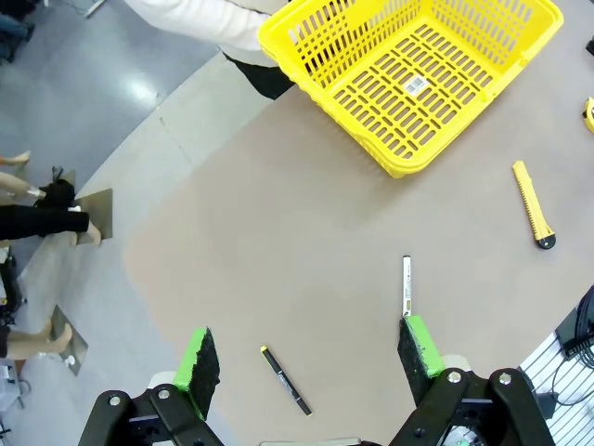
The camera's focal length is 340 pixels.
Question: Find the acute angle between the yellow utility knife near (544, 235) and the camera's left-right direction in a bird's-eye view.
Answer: About 71°.

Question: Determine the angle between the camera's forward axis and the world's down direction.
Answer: About 15°.

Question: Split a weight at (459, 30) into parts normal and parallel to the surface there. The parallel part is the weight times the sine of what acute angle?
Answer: About 80°.

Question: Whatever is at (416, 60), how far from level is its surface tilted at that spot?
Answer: About 5°.

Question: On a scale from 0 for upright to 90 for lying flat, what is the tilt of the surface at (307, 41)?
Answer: About 8°.

